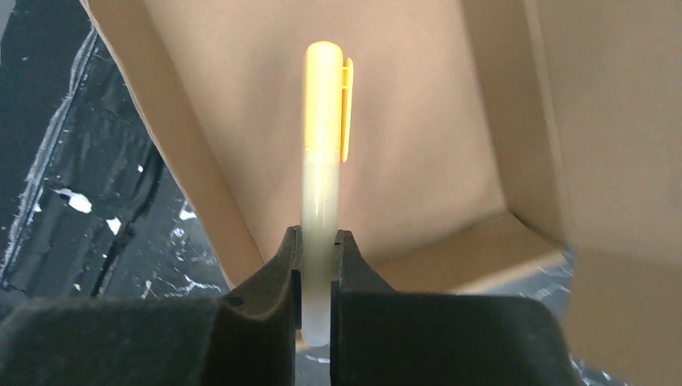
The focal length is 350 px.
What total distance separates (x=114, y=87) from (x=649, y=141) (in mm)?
309

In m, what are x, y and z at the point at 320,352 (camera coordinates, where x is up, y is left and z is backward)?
(-0.119, 0.016, -0.266)

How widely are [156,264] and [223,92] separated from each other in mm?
140

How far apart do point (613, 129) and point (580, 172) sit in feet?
0.10

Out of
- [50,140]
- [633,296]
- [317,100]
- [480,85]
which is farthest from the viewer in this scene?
[50,140]

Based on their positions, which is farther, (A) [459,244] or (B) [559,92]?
(A) [459,244]

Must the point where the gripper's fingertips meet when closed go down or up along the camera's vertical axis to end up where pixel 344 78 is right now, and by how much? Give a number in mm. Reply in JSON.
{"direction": "up", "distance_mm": 64}

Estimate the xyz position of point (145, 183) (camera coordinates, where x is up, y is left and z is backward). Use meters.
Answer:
(0.009, 0.145, -0.255)

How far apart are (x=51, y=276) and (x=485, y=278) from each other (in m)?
0.31

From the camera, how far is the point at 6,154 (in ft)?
0.81

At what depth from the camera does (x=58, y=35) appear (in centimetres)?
23.7

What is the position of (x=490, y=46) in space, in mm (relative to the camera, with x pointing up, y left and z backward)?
(89, -88, -204)

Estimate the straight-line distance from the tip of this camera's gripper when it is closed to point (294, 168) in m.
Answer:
0.09

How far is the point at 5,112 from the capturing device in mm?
243

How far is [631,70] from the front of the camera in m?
0.13

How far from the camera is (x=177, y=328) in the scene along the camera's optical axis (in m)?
0.03

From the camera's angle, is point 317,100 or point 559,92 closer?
point 317,100

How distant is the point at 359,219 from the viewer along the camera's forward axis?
254 mm

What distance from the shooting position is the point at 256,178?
0.759ft

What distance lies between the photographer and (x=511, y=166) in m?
0.23

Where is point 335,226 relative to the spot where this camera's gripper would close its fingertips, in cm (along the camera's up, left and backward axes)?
(0.6, -0.6, 1.7)

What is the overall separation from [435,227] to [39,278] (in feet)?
0.98

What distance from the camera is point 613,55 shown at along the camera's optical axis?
5.37 inches

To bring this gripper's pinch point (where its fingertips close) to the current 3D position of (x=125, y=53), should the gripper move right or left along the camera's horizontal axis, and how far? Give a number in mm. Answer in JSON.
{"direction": "left", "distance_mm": 93}

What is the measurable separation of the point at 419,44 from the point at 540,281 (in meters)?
0.19

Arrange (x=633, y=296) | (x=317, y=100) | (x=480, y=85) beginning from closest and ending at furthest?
(x=317, y=100)
(x=633, y=296)
(x=480, y=85)

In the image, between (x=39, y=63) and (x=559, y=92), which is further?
(x=39, y=63)
